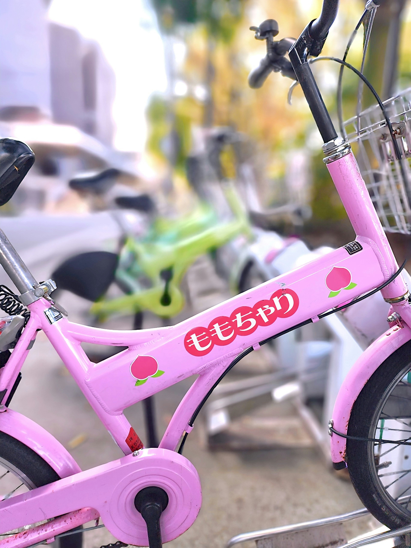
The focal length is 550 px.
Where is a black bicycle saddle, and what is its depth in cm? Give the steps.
Pixel: (95, 181)
Endpoints: (69, 186), (119, 173)
Span in pixels = √((119 − 69)² + (186 − 173)²) = 52 px
True span ≈ 24.0 cm
Depth = focal length × true span / span in pixels = 550 × 24.0 / 52 = 253.8 cm
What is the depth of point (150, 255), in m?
2.999
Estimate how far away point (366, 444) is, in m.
1.592
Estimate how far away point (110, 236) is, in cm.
290.2
